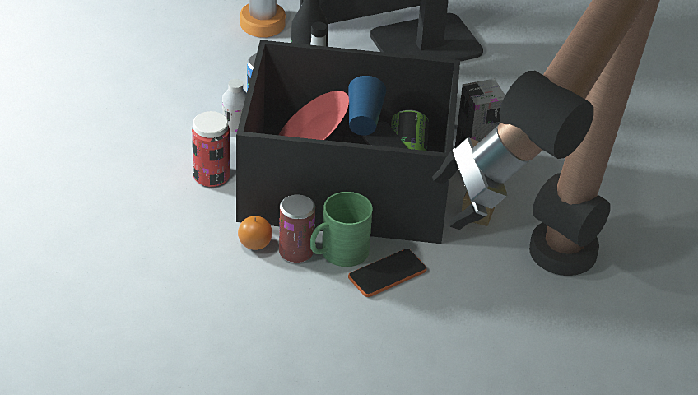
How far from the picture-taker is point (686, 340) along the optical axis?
2.847m

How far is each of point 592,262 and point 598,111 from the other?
33.8 centimetres

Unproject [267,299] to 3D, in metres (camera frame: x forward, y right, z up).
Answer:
(2.875, -0.150, -0.188)

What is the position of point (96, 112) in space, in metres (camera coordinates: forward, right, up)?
(3.254, -0.527, 0.178)

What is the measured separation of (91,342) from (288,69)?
71.0 cm

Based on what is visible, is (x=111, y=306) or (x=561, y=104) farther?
(x=111, y=306)

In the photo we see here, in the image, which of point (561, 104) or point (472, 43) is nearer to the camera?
point (561, 104)

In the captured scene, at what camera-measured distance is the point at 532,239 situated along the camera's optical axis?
2.979 m

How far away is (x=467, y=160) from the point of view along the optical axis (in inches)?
97.68

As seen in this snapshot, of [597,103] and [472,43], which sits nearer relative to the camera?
[597,103]

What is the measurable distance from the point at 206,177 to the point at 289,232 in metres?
0.269

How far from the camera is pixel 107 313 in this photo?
2.828 m

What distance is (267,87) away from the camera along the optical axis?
124.60 inches

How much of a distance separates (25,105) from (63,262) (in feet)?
1.582

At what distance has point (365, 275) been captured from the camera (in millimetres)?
2922

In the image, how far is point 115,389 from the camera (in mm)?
2696

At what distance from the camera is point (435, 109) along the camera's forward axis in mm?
3157
